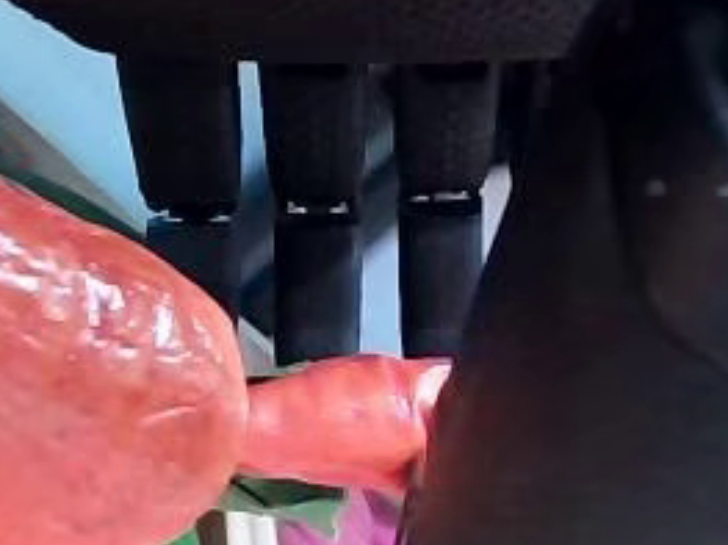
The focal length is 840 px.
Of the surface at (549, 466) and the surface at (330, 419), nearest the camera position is the surface at (549, 466).
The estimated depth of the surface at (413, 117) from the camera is 14.3 centimetres.
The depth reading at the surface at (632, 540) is 6.5 centimetres.
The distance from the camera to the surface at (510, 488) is 6.9 centimetres.
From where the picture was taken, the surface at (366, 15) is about 8.0 centimetres away.
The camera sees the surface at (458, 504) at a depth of 7.6 centimetres.
